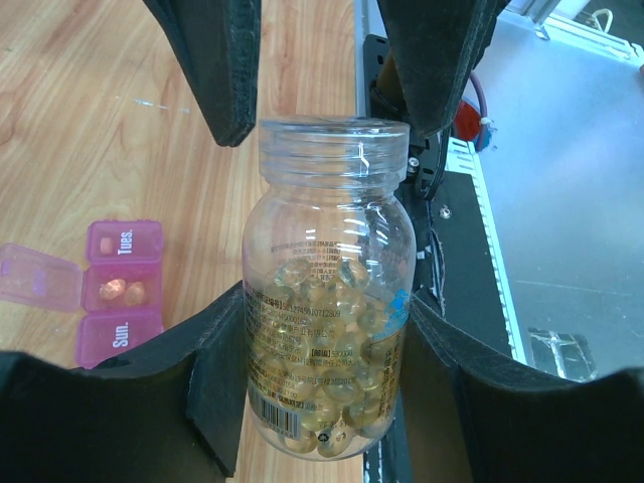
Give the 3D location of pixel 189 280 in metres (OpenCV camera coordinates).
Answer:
(-0.087, 0.022, 0.247)

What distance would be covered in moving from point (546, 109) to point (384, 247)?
488 mm

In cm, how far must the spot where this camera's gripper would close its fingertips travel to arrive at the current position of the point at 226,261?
13.0

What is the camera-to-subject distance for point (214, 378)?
0.300 ft

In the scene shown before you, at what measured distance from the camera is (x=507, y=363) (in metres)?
0.080

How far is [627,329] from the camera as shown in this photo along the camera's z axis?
1.093ft

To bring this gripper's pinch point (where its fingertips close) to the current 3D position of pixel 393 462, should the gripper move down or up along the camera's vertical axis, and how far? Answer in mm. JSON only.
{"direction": "down", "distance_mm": 109}

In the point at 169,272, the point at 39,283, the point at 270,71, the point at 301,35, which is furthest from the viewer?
the point at 301,35

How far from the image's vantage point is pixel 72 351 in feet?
0.687

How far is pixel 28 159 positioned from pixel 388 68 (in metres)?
0.293

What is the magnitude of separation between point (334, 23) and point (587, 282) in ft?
1.225

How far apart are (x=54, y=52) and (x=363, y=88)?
266mm

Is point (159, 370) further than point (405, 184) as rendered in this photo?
No

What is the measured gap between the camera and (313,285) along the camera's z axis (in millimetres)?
95

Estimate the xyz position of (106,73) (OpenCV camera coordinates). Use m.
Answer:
(-0.177, -0.137, 0.310)

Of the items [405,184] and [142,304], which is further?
[405,184]

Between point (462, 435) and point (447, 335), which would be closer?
point (462, 435)

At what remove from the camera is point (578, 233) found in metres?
0.378

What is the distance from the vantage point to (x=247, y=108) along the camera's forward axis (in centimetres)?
7.5

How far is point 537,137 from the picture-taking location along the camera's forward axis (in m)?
0.442

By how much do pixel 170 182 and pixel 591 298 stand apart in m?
0.359

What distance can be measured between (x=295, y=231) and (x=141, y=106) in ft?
0.895

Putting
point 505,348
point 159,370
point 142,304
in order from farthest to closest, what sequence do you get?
point 505,348 > point 142,304 > point 159,370

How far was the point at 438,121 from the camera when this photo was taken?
11.7cm

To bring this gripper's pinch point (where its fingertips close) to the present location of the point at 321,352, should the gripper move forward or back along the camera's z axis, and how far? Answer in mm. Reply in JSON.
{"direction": "back", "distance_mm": 49}

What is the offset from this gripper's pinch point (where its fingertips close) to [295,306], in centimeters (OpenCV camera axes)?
(-0.7, -0.3, -5.2)

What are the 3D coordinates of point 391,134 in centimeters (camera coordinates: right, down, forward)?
(1.5, -2.6, 9.1)
